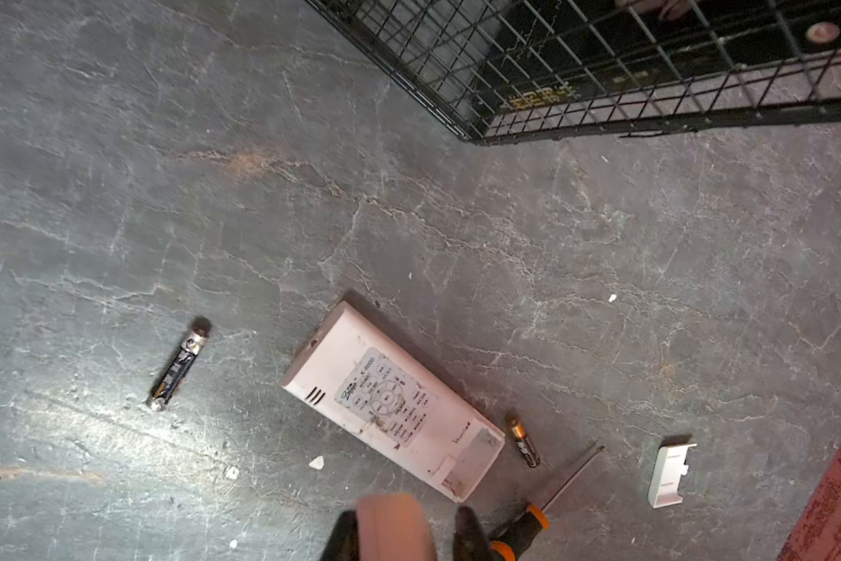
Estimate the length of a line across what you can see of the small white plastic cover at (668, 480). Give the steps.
Physical size: about 5.8 cm
Edge pixels: (662, 506), (677, 445)
Size in pixels = sqrt((677 - 662)^2 + (506 - 445)^2) = 63 px
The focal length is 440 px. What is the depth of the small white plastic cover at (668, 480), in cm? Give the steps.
Depth = focal length * physical size / size in pixels = 440 * 5.8 / 63 = 40.5 cm
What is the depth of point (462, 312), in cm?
28.7
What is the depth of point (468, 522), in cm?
8.8
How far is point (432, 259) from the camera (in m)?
0.27
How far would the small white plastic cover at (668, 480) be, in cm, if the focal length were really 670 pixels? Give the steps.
Depth = focal length * physical size / size in pixels = 670 * 5.8 / 63 = 61.7 cm
